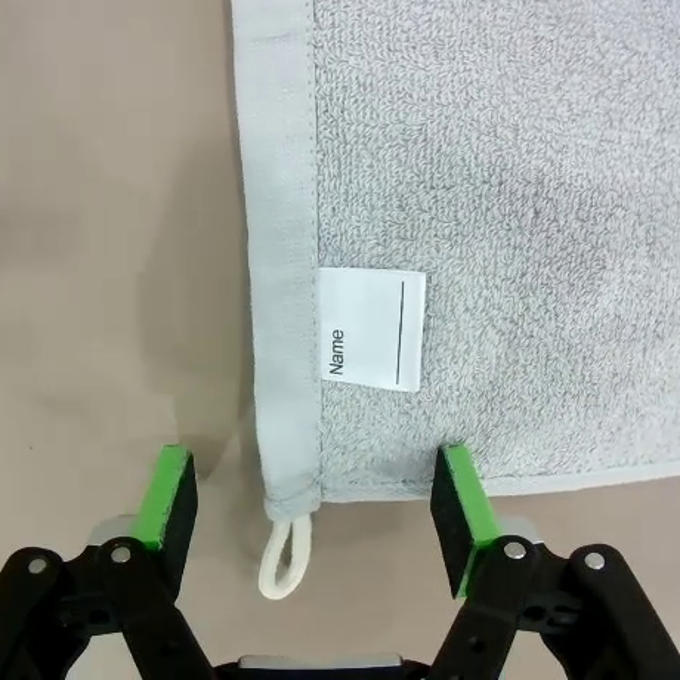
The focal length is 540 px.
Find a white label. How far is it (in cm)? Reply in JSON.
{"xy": [368, 330], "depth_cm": 13.8}
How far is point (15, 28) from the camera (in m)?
0.111
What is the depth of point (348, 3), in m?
0.108
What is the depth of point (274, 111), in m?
0.119
